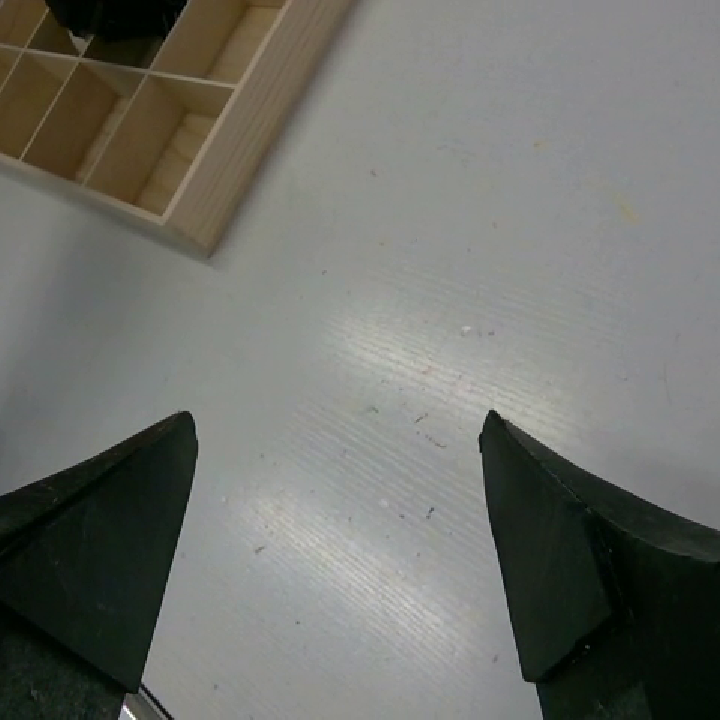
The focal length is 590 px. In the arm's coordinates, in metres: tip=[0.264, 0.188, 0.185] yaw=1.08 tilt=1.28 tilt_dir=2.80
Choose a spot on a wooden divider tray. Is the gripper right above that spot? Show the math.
Wooden divider tray: at (159, 128)
Where the gripper would land: (510, 506)
Offset right in the image: about -0.256 m
Offset up in the image: about 0.319 m
Image right, in the arm's axes = (cos(yaw), sin(yaw)) = (cos(1.08), sin(1.08)) = (0.471, 0.882)
Image up, in the arm's axes = (-sin(yaw), cos(yaw)) = (-0.882, 0.471)
Move = offset right * image right + offset up * image up = -0.256 * (0.471, 0.882) + 0.319 * (-0.882, 0.471) = (-0.402, -0.076) m
Goal = tip + move = (0.264, 0.188) + (-0.402, -0.076) = (-0.138, 0.112) m
Length of the move = sqrt((-0.402)^2 + (-0.076)^2) = 0.409 m
Lined up (within 0.02 m)? 0.409 >= 0.02, so no
